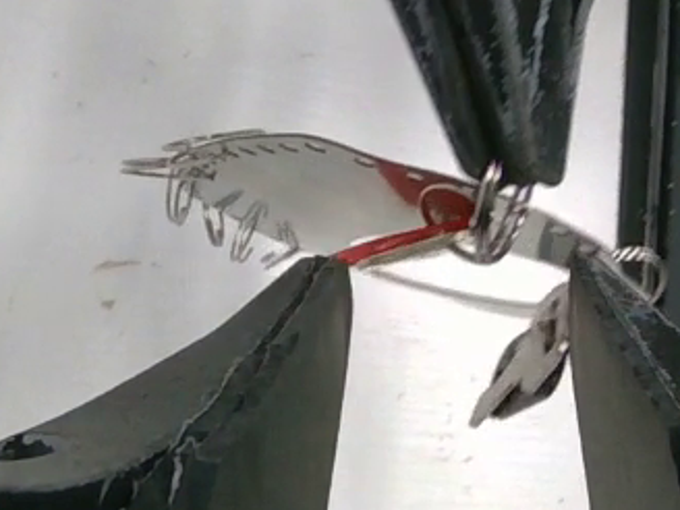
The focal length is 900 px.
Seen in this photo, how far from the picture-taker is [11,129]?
0.390m

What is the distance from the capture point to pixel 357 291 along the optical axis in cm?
41.0

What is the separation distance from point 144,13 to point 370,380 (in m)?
0.192

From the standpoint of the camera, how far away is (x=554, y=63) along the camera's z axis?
0.435 ft

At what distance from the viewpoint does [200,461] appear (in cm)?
7.4

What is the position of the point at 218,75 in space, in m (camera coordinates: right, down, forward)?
(-0.054, -0.081, 0.412)

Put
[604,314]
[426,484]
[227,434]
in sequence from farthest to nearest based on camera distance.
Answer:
[426,484]
[604,314]
[227,434]

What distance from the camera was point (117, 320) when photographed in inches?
15.24

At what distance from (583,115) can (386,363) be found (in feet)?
0.536

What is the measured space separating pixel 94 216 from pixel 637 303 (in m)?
0.311

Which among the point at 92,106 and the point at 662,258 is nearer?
the point at 92,106

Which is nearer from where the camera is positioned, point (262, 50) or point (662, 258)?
point (262, 50)

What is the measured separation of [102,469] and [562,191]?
0.397m

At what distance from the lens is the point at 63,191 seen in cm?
39.0

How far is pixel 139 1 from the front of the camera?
0.410 metres

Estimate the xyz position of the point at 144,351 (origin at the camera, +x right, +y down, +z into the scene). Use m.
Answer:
(-0.078, 0.038, 0.388)

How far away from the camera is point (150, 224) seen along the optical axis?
1.299 ft
